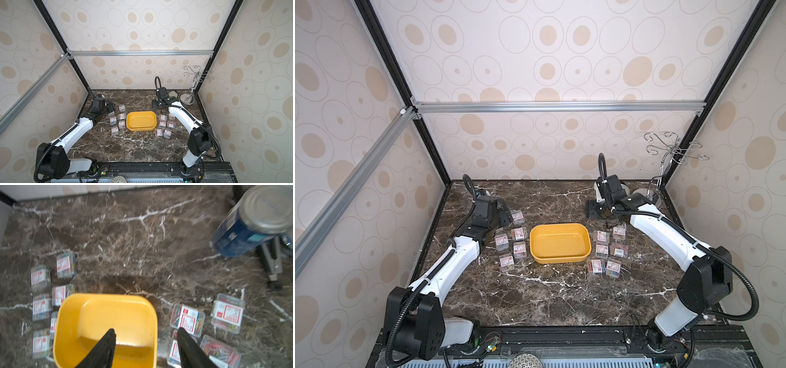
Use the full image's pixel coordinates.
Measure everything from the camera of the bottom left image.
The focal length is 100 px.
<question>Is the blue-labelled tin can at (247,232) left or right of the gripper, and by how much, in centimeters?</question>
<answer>The side-to-side move that centers the gripper on the blue-labelled tin can at (247,232) is 17.1 centimeters right.</answer>
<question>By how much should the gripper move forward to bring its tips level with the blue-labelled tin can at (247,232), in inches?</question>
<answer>The remaining forward travel before the fingers are even with the blue-labelled tin can at (247,232) is 5.0 inches.</answer>
